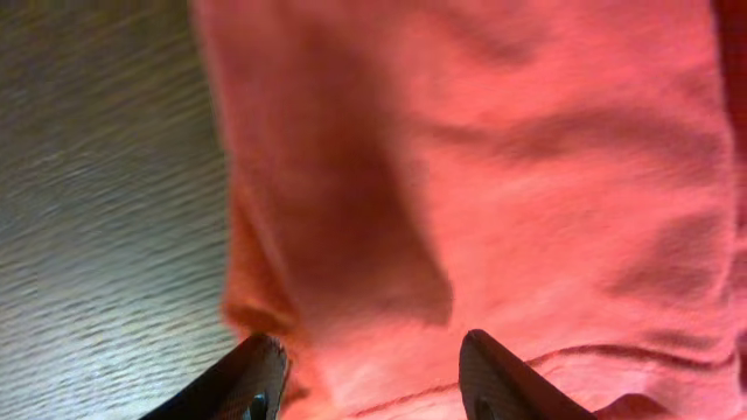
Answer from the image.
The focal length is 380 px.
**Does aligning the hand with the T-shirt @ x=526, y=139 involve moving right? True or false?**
True.

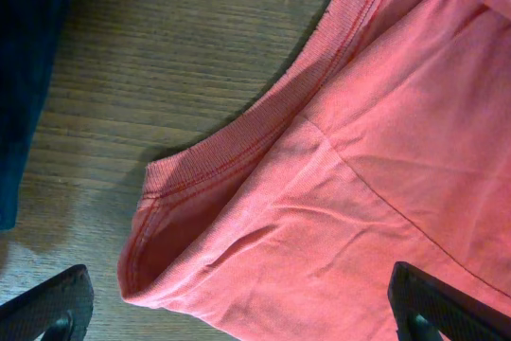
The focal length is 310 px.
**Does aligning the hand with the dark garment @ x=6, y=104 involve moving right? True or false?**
False.

